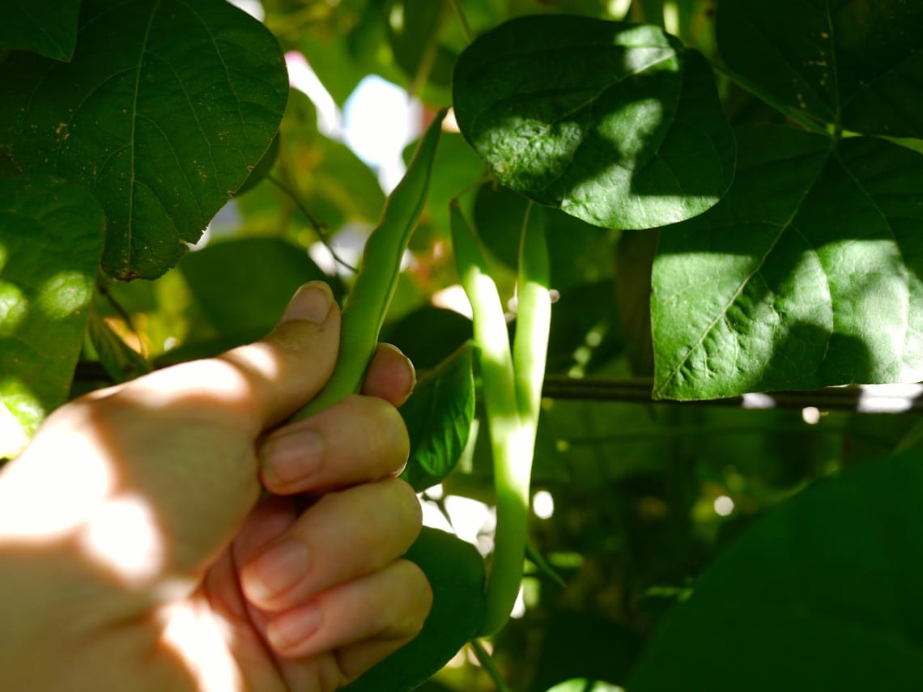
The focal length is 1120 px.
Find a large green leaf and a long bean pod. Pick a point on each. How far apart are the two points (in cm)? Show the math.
Large green leaf: pixel (829, 270), depth ≈ 31.6 cm
Long bean pod: pixel (506, 401), depth ≈ 33.1 cm
Gap in the image plane ≈ 9.9 cm
Depth gap = 33.1 − 31.6 = 1.5 cm
Distance = √(gap in the image plane² + depth gap²) = √(9.9² + 1.5²) = 10.0 cm
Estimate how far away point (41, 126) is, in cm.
31.8
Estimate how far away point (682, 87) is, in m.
0.338
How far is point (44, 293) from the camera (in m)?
0.311
